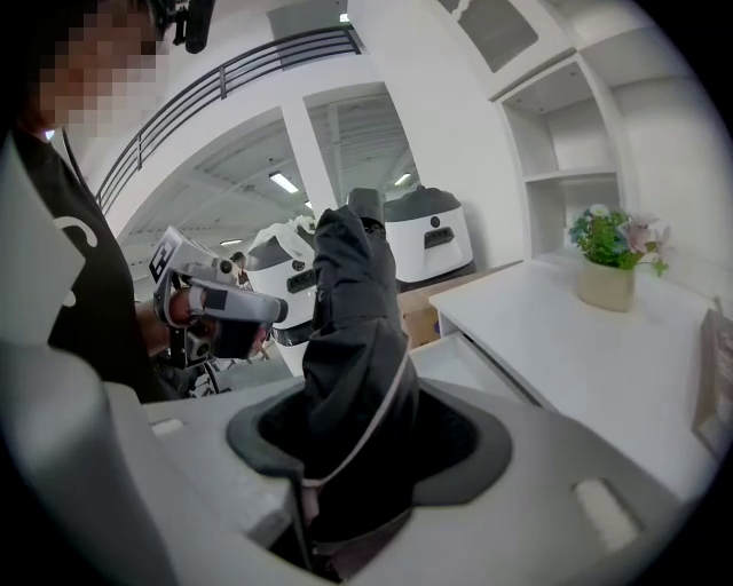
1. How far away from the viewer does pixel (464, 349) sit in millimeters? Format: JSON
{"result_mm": 415}
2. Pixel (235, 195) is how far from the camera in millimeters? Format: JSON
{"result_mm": 2520}
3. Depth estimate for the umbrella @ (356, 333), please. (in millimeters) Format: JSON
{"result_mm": 85}
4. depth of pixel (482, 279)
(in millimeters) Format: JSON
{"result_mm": 433}
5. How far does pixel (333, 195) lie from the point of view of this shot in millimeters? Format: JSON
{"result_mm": 1316}
